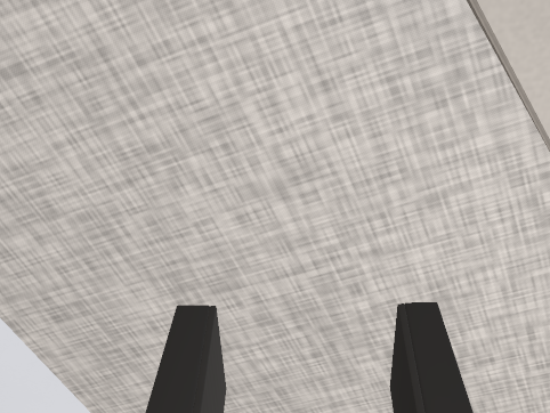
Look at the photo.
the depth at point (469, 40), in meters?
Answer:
0.13 m from the camera.
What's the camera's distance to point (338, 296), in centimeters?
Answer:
Depth: 18 cm.
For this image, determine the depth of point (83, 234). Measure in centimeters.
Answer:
Close to 17 cm.
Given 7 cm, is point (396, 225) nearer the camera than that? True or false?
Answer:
false
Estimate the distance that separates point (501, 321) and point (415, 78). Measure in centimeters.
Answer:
Around 8 cm.
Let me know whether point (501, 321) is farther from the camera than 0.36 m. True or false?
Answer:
false
